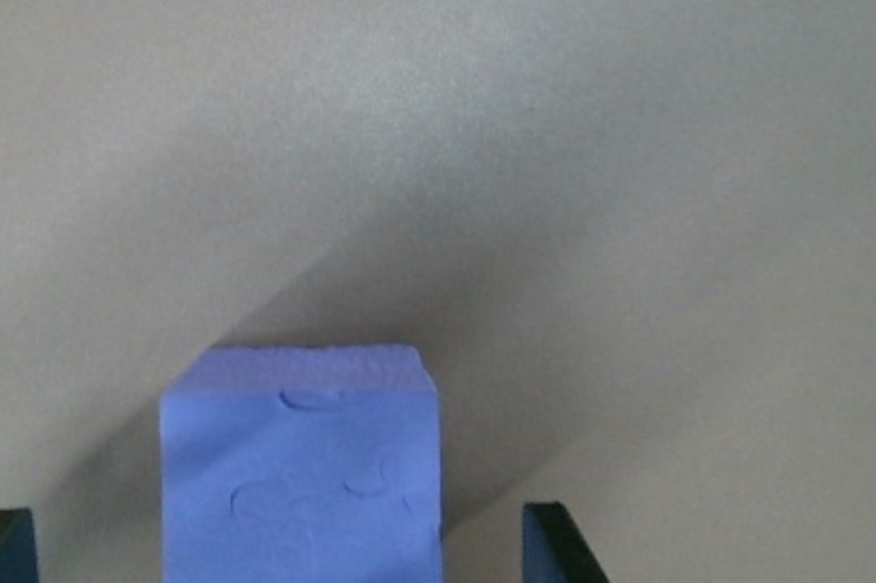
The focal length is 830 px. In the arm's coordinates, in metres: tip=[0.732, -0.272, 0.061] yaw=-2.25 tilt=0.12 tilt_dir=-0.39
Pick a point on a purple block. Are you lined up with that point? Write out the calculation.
Purple block: pixel (304, 511)
Going straight down, the gripper lands at: (286, 497)
Gap right in the image ≈ 0.003 m
Gap up in the image ≈ -0.002 m
Image right, in the arm's axes = (cos(yaw), sin(yaw)) = (cos(-2.25), sin(-2.25)) = (-0.628, -0.778)
Image up, in the arm's axes = (-sin(yaw), cos(yaw)) = (0.778, -0.628)
Move = gap right × image right + gap up × image up = 0.003 × (-0.628, -0.778) + (-0.002) × (0.778, -0.628) = (-0.003, -0.001) m
Goal = tip + move = (0.732, -0.272) + (-0.003, -0.001) = (0.729, -0.273) m
Distance to move = √((-0.003)² + (-0.001)²) = 0.003 m
Lined up (within 0.02 m)? 0.003 < 0.02, so yes
